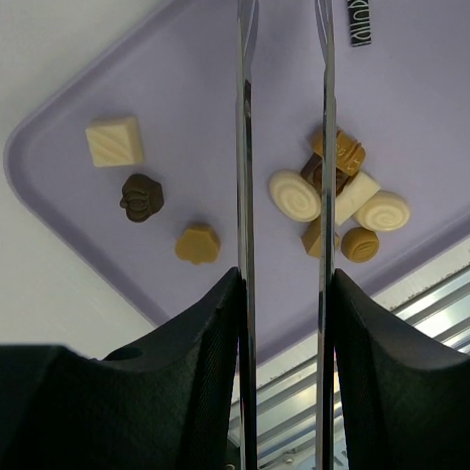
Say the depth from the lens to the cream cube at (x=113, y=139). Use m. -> 0.221
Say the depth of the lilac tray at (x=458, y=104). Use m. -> 0.243
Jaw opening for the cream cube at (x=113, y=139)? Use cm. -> 2.8
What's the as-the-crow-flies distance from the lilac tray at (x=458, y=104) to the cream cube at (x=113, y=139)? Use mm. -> 206
